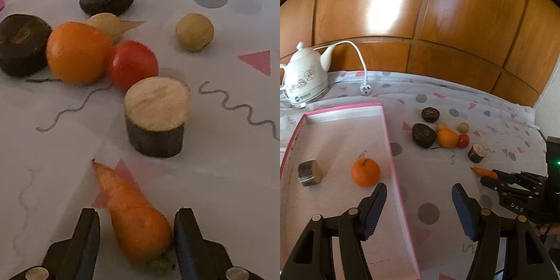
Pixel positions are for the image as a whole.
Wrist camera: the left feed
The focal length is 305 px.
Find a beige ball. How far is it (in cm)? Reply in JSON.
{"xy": [193, 32], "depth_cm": 18.5}
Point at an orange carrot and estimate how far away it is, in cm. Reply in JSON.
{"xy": [138, 216], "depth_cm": 11.1}
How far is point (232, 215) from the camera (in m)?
0.125
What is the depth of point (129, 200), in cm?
11.9
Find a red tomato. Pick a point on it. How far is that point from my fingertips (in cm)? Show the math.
Where the fingertips would meet: at (138, 218), depth ≈ 12.9 cm
Red tomato: at (134, 64), depth ≈ 16.1 cm
Ahead = object depth − fingertip depth = 16.1 − 12.9 = 3.2 cm
Right of the fingertips ≈ -0.2 cm
Down from the fingertips ≈ -7.4 cm
Total distance = √(ahead² + right² + down²) = √(3.2² + (-0.2)² + (-7.4)²) = 8.1 cm
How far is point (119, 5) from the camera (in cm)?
22.1
